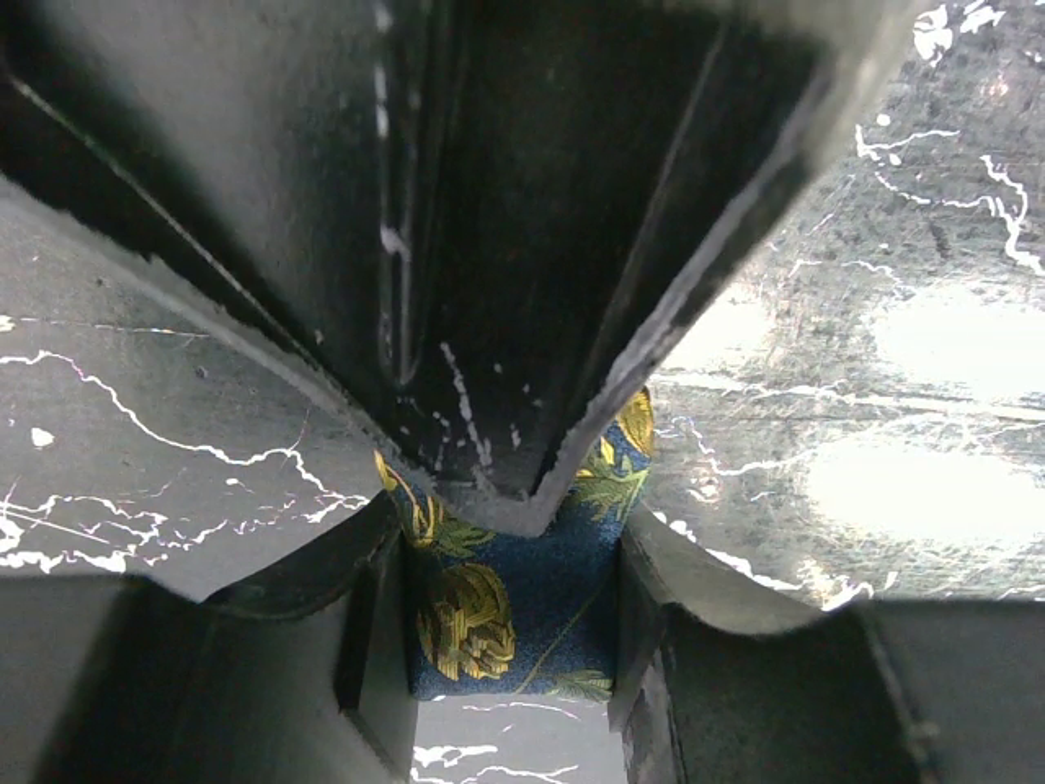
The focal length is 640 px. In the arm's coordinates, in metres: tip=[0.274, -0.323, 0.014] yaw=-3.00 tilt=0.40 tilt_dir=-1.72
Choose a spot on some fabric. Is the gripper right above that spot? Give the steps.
Fabric: pixel (513, 613)
Where the gripper would land: (516, 480)
Offset right in the image ≈ -0.006 m
Offset up in the image ≈ 0.008 m (measured in the arm's xy plane; from this camera angle, the point appears below the landing spot)
Image right, in the arm's axes = (cos(yaw), sin(yaw)) = (cos(-3.00), sin(-3.00)) = (-0.990, -0.141)
Image up, in the arm's axes = (-sin(yaw), cos(yaw)) = (0.141, -0.990)
Move = offset right × image right + offset up × image up = -0.006 × (-0.990, -0.141) + 0.008 × (0.141, -0.990) = (0.007, -0.007) m
Target = tip + move = (0.274, -0.323) + (0.007, -0.007) = (0.281, -0.330) m
Distance to move = √(0.007² + (-0.007)²) = 0.010 m
Lined up (within 0.02 m)? 0.010 < 0.02, so yes
